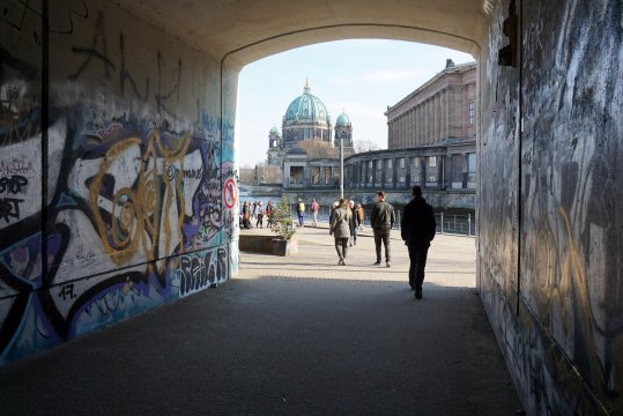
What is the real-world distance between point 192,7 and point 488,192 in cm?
487

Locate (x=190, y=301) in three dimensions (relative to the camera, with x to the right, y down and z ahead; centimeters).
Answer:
(-192, 147, 885)

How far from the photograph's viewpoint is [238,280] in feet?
36.0

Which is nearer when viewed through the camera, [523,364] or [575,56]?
[575,56]

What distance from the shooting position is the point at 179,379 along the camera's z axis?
203 inches

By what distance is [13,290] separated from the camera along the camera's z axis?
5.49m

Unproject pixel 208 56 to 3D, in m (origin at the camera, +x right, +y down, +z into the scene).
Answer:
(-1.80, -2.66, 9.69)

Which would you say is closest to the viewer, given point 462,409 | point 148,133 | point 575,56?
point 575,56

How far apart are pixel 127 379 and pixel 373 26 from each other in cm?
716

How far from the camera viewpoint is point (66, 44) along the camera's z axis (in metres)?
6.16

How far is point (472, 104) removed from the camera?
63.4m

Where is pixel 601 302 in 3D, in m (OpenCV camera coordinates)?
(1.27, 0.41, 2.40)

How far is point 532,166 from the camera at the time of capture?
163 inches

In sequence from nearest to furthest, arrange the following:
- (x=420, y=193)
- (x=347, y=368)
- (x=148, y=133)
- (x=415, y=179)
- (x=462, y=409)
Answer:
(x=462, y=409) → (x=347, y=368) → (x=148, y=133) → (x=420, y=193) → (x=415, y=179)

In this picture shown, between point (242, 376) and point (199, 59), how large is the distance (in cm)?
593

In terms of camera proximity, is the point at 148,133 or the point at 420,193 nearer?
the point at 148,133

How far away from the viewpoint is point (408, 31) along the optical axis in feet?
32.3

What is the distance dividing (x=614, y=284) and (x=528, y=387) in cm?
223

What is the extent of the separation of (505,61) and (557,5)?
1936mm

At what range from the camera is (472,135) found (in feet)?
208

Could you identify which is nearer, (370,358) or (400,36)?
(370,358)

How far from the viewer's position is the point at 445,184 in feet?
179

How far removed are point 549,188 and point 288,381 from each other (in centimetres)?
288
